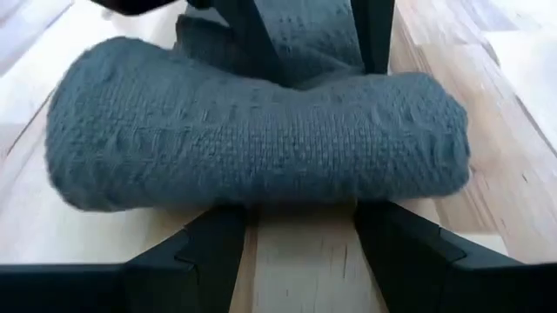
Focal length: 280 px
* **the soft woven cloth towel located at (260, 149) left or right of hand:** Left.
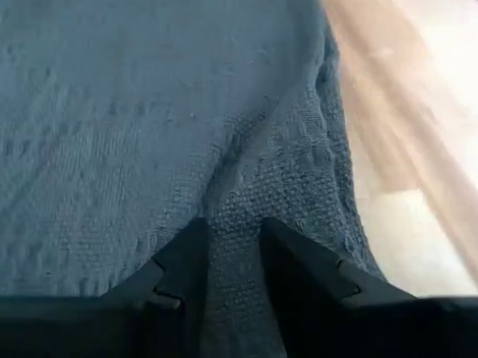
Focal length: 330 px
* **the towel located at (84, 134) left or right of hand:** Left.
